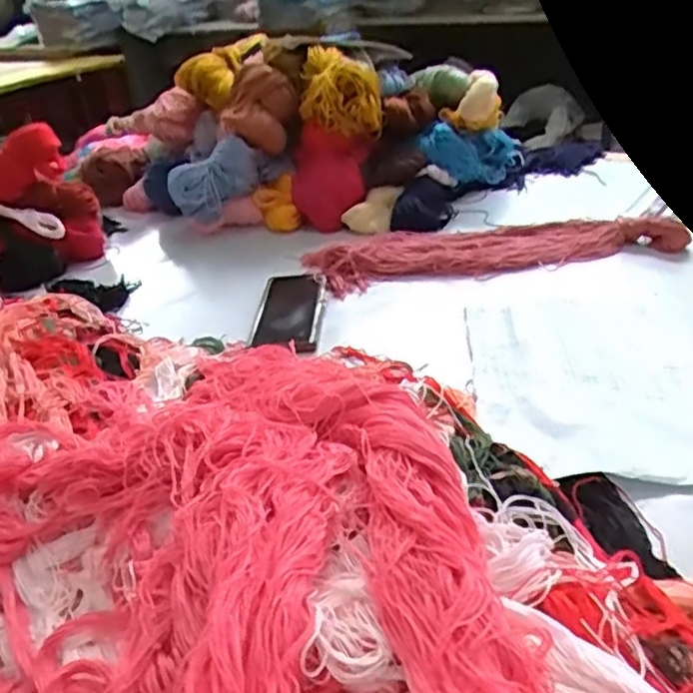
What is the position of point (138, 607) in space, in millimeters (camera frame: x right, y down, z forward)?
(-118, 148, 379)

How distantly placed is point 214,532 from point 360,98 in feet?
2.435

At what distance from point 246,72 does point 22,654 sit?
81.8 cm

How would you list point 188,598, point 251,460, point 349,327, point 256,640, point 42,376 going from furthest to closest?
point 349,327 > point 42,376 > point 251,460 > point 188,598 > point 256,640

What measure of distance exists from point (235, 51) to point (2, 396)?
29.55 inches

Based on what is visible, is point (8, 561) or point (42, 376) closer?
point (8, 561)

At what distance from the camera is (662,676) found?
32.6 cm

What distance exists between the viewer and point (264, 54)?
1.085m

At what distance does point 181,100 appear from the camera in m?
1.031

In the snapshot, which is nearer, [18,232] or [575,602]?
[575,602]

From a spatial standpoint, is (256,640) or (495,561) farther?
(495,561)

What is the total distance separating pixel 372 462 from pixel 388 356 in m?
0.247

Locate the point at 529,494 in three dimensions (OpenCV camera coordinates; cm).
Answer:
(11.8, 9.6, 43.0)

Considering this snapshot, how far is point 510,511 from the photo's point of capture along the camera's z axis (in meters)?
0.423

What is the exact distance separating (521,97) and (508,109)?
9.4 centimetres

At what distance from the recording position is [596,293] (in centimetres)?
73.2

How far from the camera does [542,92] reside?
8.100ft

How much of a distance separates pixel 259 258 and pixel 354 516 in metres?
0.592

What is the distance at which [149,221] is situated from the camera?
42.18 inches

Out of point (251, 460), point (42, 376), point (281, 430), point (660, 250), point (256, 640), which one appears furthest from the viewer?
point (660, 250)

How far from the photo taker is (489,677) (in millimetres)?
311

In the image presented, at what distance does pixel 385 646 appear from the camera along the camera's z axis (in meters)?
0.337

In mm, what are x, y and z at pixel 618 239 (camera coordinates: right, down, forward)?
(337, -133, 826)
